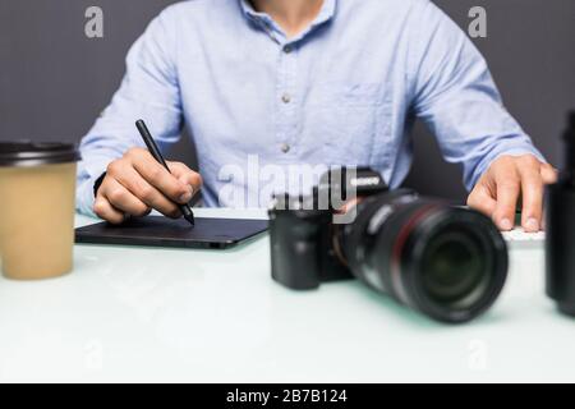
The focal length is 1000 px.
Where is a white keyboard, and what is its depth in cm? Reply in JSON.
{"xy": [524, 239], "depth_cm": 107.5}
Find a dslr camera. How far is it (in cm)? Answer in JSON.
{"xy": [387, 244], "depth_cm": 81.6}
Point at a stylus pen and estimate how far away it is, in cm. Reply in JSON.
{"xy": [162, 162], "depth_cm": 114.7}
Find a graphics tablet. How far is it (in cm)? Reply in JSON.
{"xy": [173, 231], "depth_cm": 110.4}
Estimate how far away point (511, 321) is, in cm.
83.9
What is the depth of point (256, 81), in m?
1.69
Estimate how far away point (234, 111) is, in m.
1.70
